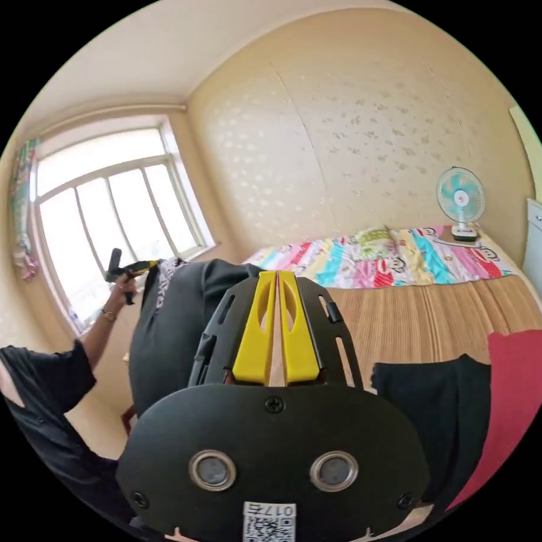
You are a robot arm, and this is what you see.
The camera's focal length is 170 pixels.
The camera sees the surface at (216, 181) at a depth of 2.07 m.
Measured from the camera, the surface at (330, 251) sits behind the surface at (417, 299) by 0.84 m.
The distance separating the surface at (417, 299) and the surface at (423, 276) is roughly 0.23 m.
The distance from the camera to the surface at (245, 255) is 2.43 m.
The distance between the lens and the surface at (423, 276) is 0.74 m.
In the comparison between the surface at (388, 350) and the surface at (298, 135), the closer to the camera is the surface at (388, 350).
